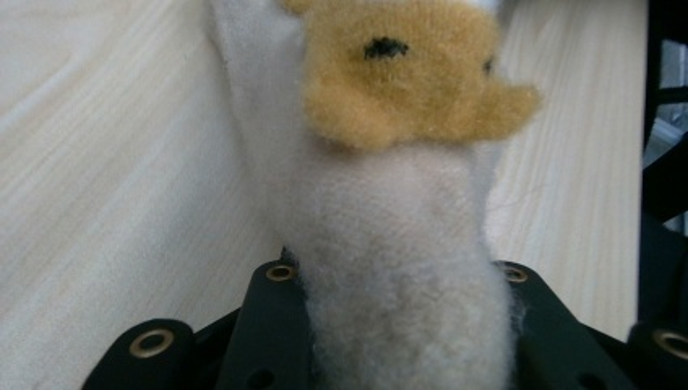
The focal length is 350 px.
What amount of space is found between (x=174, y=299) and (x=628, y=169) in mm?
199

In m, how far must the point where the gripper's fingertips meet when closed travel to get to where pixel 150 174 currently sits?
0.074

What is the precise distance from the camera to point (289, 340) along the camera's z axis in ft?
0.201

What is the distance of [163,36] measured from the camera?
136 mm

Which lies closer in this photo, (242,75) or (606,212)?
(242,75)

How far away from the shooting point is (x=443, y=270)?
64mm

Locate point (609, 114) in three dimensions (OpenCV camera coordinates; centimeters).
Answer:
(13.4, -4.1, 17.7)

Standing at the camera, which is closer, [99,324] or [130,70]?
[99,324]

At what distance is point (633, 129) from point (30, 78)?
259mm

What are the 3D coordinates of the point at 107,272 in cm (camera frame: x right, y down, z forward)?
(-6.9, 2.2, 10.1)

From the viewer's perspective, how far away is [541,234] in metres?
0.141

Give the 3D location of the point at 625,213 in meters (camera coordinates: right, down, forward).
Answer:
(0.125, 0.008, 0.155)

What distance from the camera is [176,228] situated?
11.0cm

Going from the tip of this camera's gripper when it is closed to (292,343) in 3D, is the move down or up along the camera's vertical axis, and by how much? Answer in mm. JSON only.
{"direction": "down", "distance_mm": 18}

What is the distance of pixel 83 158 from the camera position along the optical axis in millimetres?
112

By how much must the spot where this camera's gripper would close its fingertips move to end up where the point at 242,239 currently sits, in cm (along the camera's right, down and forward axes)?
(-4.2, 0.7, 0.0)

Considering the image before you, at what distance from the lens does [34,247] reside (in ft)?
0.327

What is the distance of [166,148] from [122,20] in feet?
0.194

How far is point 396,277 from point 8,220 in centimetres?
11.2

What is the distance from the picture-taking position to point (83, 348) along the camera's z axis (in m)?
0.094

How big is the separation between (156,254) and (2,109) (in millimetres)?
69

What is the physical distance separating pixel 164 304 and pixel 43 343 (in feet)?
0.098

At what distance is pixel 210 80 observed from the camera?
5.11 inches

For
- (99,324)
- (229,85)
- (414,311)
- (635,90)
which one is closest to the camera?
(414,311)

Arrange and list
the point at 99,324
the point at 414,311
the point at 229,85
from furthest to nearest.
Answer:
the point at 229,85 > the point at 99,324 > the point at 414,311

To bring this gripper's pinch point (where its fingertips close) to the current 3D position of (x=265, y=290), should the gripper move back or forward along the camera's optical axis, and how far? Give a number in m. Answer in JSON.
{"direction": "back", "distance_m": 0.038}

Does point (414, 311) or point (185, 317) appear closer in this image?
point (414, 311)
